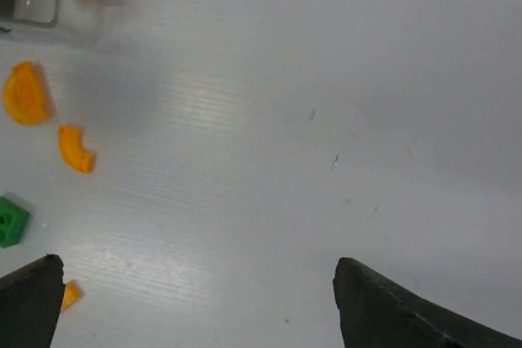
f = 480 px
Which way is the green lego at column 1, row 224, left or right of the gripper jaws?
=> Left
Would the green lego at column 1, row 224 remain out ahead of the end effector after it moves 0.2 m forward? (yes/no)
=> No
